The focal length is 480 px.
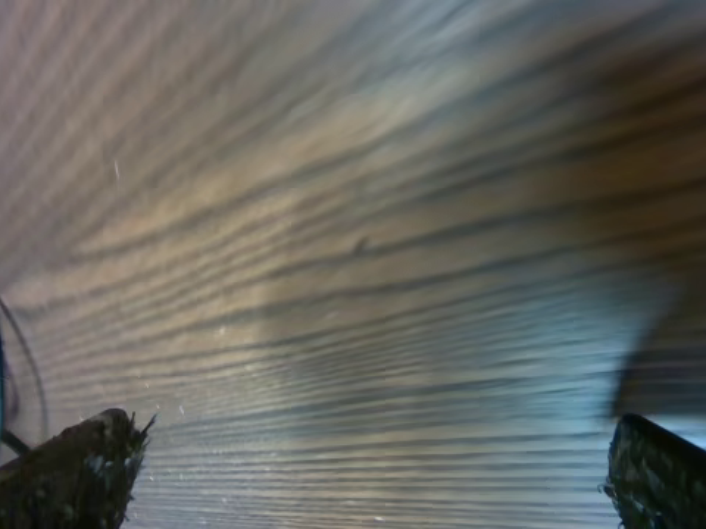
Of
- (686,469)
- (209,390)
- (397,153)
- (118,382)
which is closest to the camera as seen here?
(686,469)

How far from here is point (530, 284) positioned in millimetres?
97

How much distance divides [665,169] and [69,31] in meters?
0.14

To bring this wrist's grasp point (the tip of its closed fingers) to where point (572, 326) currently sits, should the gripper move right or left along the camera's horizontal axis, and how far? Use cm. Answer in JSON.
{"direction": "right", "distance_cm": 4.0}

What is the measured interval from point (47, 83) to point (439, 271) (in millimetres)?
124

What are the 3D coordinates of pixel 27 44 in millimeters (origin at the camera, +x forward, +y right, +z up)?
(138, -91, 62)

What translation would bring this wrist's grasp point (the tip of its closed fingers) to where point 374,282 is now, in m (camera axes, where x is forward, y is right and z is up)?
(0.021, 0.000, 0.030)

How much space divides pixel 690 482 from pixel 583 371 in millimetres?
32

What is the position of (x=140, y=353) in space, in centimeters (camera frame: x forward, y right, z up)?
(17.4, -7.5, -3.2)

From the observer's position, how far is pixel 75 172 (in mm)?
150

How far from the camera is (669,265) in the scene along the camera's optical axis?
83 millimetres

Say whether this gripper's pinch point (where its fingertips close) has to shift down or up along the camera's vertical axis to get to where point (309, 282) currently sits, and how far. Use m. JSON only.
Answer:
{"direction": "up", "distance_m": 0.030}

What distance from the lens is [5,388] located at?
241 mm

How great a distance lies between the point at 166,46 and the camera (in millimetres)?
116

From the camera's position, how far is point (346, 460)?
0.479ft

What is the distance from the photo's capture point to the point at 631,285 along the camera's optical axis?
88mm

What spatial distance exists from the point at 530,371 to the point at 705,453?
0.04m

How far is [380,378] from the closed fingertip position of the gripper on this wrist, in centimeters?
3.2

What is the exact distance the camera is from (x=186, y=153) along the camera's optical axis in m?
0.13

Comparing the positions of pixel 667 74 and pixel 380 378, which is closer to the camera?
pixel 667 74

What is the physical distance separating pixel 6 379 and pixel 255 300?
0.573 ft

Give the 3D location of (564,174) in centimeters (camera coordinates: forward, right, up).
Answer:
(8.6, 3.9, 1.7)

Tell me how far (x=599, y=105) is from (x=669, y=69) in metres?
0.01

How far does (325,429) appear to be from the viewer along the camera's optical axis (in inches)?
5.69

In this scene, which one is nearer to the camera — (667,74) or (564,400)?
(667,74)

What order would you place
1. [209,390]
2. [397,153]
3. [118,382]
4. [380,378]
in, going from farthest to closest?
[118,382], [209,390], [380,378], [397,153]

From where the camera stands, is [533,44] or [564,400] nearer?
[533,44]
